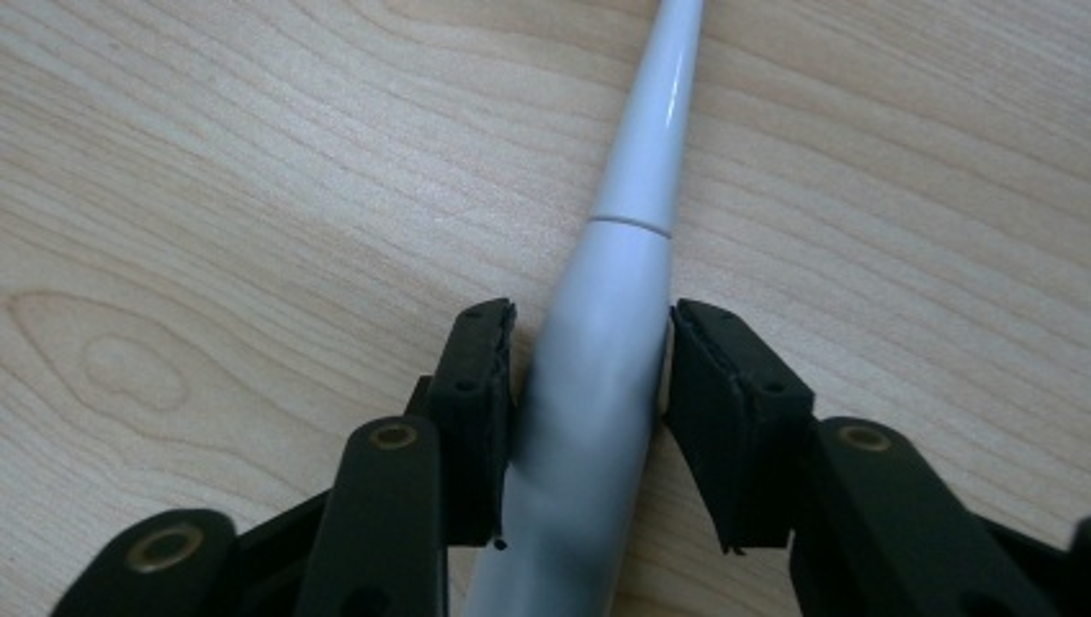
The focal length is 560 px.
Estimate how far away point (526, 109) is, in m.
0.118
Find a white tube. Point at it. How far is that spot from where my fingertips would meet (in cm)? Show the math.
Where the fingertips would meet: at (588, 340), depth ≈ 11.2 cm
White tube: at (587, 399), depth ≈ 8.3 cm
Ahead = object depth - fingertip depth = 8.3 - 11.2 = -2.9 cm
Right of the fingertips ≈ -0.2 cm
Down from the fingertips ≈ 0.7 cm
Total distance = √(ahead² + right² + down²) = √((-2.9)² + (-0.2)² + 0.7²) = 3.0 cm
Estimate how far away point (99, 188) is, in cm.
12.1
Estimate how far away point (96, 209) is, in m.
0.120
